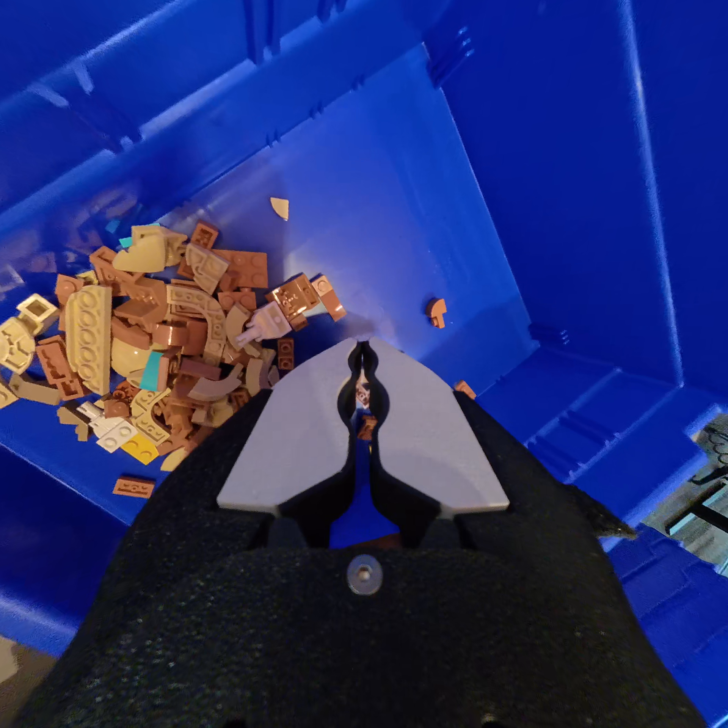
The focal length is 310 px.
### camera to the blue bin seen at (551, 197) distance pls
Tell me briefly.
14.0 centimeters.

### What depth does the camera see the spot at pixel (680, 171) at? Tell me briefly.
It's roughly 10.1 centimeters from the lens.

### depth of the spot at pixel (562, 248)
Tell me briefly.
It's roughly 15.3 centimeters from the lens.

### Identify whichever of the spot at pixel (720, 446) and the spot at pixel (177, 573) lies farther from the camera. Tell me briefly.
I think the spot at pixel (720, 446).

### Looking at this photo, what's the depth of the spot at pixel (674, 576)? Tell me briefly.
Maybe 27.6 centimeters.

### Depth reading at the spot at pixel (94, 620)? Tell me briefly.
Around 4.7 centimeters.

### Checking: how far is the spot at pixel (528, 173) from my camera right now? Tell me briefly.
About 14.2 centimeters.

